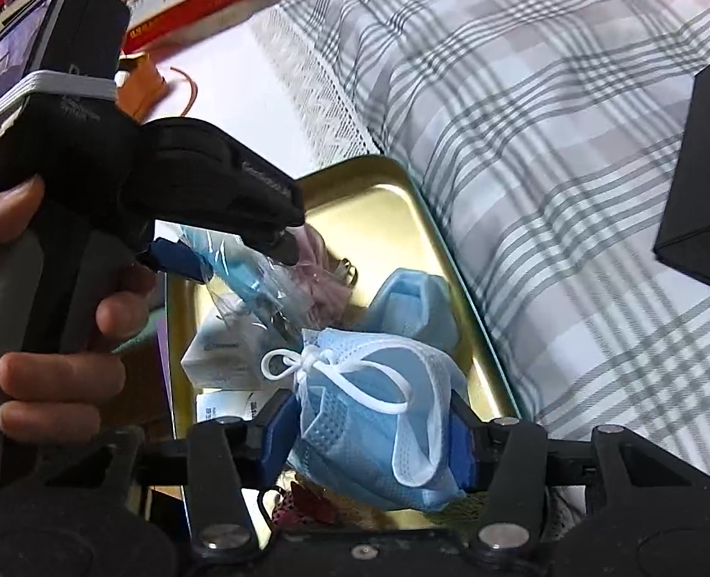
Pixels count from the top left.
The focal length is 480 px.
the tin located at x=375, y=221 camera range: 35.3 centimetres
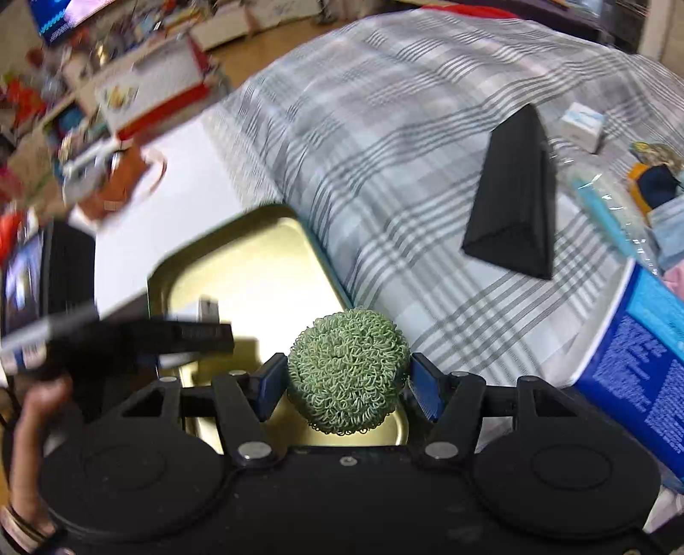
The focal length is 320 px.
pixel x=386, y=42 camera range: 42.6 centimetres
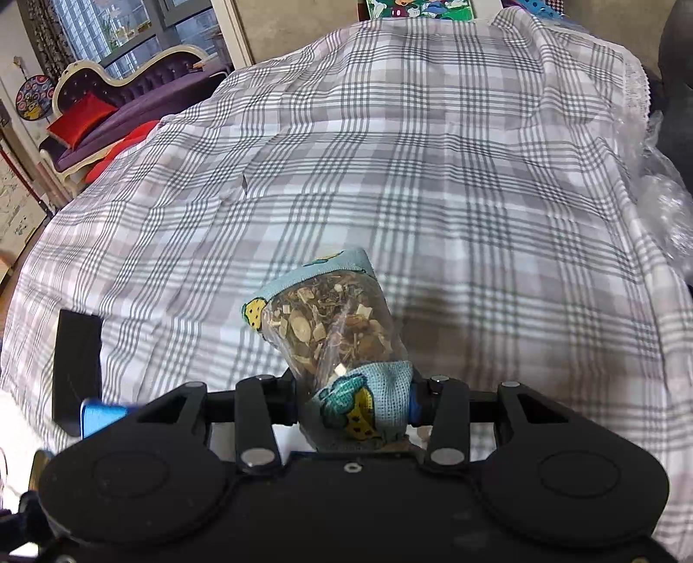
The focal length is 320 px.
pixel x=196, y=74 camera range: 118.7 centimetres
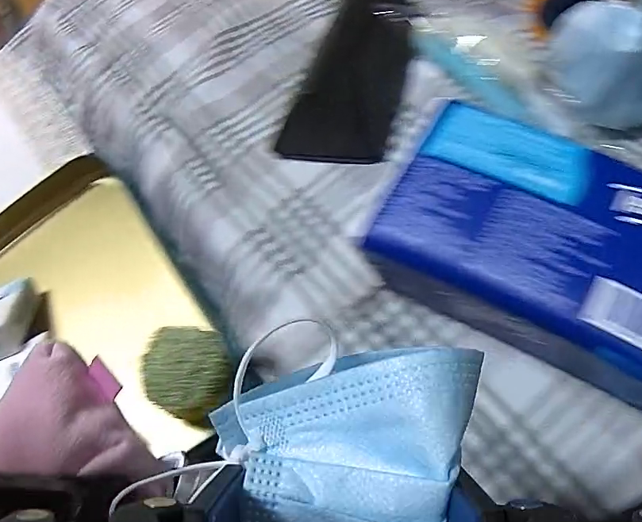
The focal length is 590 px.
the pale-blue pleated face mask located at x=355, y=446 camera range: 12.7 centimetres
